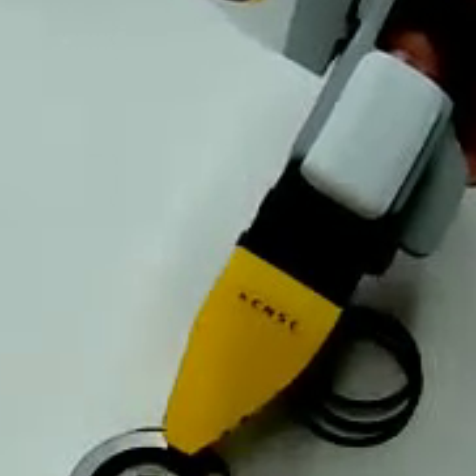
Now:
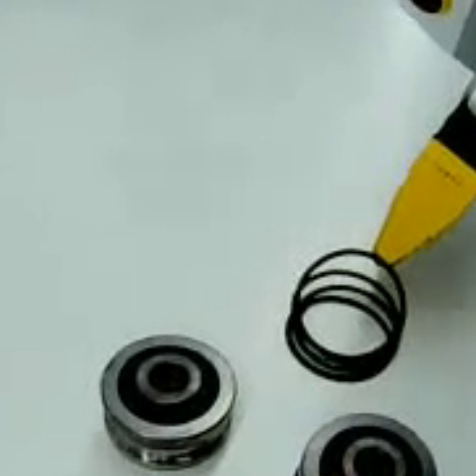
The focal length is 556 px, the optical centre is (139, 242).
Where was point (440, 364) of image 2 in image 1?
[462, 400]
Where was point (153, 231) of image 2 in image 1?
[104, 256]
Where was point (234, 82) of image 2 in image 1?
[180, 41]
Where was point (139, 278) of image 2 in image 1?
[94, 327]
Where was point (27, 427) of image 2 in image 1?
out of view
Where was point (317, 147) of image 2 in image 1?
[287, 117]
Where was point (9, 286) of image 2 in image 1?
out of view
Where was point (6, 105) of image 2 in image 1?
out of view
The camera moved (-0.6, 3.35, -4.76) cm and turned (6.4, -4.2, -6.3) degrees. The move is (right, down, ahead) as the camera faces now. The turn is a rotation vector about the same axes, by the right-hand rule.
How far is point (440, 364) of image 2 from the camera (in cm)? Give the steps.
Match in image 1: (462, 400)
Lens distortion: too large to triangulate
Depth ≈ 18.8 cm
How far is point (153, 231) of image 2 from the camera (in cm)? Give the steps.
Match in image 1: (104, 256)
Lens distortion: small
With the camera's turn undone = (104, 256) rotated by (-6.4, 4.2, 6.3) degrees = (140, 317)
Shift in y = 317 - 231 = 86 px
Pixels from centre = 317 - 242 = 75 px
Depth = (focal length · move down - pixels from centre · move ahead) / shift = (556 · 3.35 - 75 · (-4.76)) / 86 = (1862.6 - (-357)) / 86 = 2219.6 / 86 = 25.8 cm
